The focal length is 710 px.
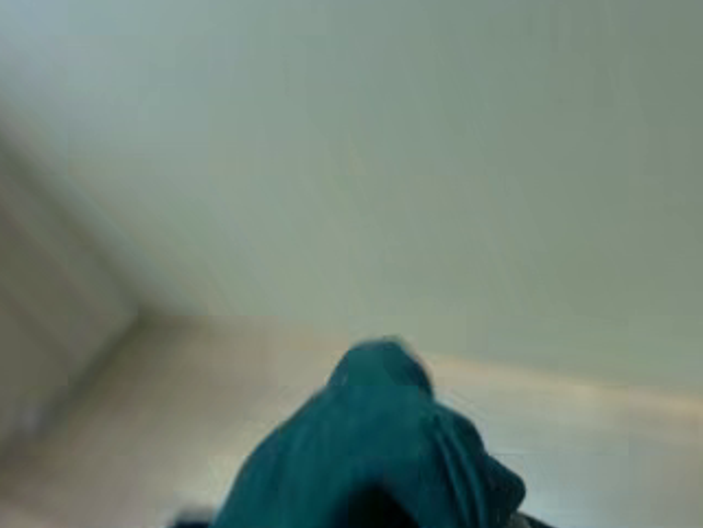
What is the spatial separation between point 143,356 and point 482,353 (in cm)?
46.4

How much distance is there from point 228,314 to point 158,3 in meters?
0.423

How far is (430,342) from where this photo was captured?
648mm

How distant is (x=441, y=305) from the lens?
589 millimetres

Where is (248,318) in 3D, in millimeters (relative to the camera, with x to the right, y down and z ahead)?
(-111, 63, 835)

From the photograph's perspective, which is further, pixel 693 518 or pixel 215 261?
pixel 215 261

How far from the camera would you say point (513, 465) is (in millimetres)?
513

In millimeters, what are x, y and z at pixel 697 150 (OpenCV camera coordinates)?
(178, -59, 343)

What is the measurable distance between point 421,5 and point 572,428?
12.57 inches

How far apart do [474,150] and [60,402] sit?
673mm

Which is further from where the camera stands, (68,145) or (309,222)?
(68,145)

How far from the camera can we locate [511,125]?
405 millimetres

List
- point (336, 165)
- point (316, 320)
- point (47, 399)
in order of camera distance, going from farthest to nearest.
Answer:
point (47, 399)
point (316, 320)
point (336, 165)

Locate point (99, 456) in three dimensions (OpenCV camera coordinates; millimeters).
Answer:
(-254, 200, 782)

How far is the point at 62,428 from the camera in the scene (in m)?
0.860

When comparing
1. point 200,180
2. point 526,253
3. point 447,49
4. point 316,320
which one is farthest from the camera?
point 316,320

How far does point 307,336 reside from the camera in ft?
2.534

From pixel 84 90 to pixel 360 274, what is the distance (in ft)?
0.923

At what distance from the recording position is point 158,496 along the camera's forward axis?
688 millimetres

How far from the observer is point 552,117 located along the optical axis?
38.4 cm

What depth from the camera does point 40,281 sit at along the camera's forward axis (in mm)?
903

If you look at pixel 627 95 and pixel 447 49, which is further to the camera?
pixel 447 49

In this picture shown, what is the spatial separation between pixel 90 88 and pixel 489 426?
435 millimetres
